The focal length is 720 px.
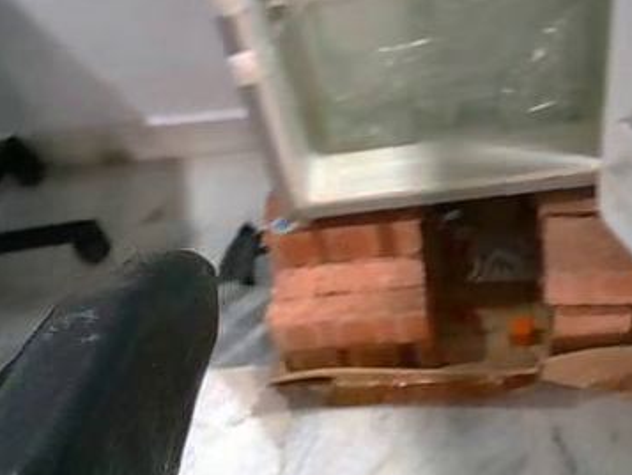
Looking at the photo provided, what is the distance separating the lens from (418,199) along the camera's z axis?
0.860m

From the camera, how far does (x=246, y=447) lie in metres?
0.940

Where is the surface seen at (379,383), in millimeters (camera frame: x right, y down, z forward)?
(84, 192, 930)

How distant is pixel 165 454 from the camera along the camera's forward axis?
83mm

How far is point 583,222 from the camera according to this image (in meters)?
0.827

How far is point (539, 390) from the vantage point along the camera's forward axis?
88.8 centimetres

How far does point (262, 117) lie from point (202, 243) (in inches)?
18.53

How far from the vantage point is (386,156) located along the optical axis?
0.900 meters

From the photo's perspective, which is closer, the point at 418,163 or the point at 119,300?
the point at 119,300

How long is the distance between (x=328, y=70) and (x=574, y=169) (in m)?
0.313

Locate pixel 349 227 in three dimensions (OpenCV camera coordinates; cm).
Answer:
(4.4, -1.2, 91.0)

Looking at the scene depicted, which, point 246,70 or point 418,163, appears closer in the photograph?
point 246,70

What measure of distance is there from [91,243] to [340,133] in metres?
0.522

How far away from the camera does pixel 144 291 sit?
0.082 m

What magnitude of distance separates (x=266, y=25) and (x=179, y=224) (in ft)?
1.864

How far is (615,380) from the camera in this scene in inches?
33.44

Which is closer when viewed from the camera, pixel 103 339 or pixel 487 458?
pixel 103 339
